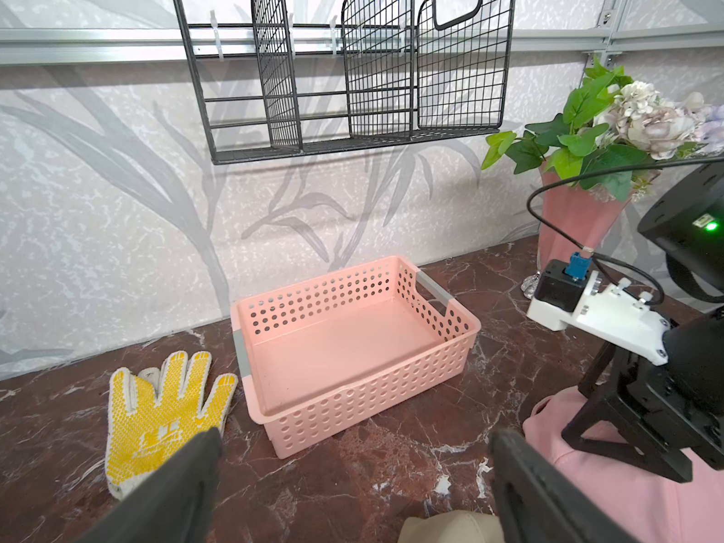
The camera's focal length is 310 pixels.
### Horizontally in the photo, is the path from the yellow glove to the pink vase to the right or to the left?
right

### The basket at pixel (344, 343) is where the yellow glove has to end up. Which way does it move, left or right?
right

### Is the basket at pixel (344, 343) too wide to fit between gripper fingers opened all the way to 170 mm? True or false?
true

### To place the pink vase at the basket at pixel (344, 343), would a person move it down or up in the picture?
down

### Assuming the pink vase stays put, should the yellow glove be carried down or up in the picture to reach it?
up

